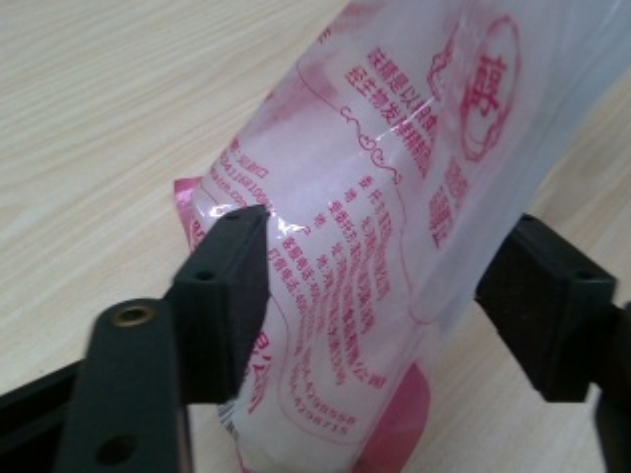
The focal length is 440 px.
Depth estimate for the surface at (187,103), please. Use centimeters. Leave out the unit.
24.6
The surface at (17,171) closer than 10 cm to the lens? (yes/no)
No.
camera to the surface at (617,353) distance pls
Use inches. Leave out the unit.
2.6
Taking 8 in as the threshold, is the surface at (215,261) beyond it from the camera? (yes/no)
No.
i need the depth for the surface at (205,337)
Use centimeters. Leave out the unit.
7.8
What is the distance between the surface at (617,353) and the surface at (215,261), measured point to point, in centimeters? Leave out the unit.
7.0
